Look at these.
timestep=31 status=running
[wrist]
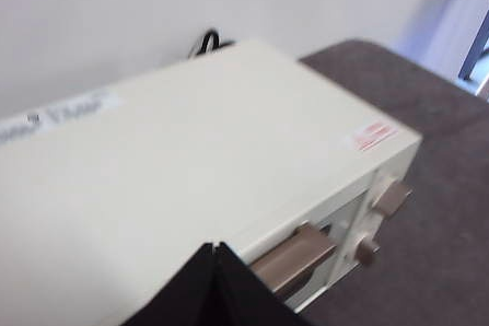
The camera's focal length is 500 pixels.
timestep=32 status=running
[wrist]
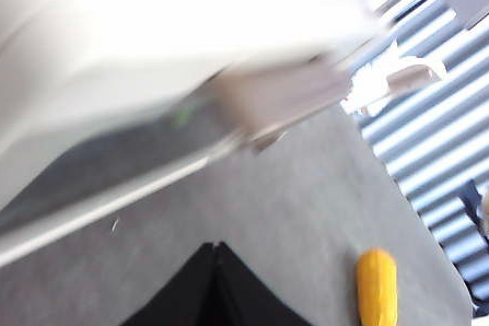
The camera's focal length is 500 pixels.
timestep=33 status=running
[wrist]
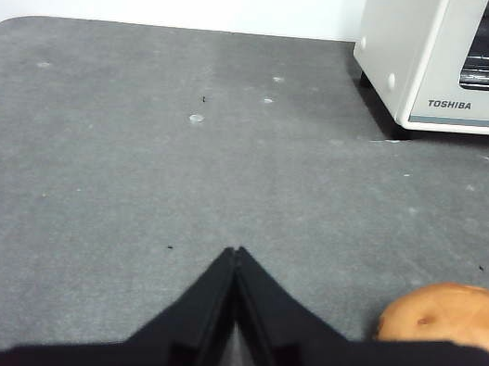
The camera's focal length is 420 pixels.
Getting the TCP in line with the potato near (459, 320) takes 0.103m to the right and 0.060m down.
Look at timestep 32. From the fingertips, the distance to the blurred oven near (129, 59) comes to 0.057m.
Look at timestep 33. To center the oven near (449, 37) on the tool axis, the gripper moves 0.184m to the right and 0.056m up.
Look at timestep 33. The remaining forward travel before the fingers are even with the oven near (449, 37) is 0.277m.
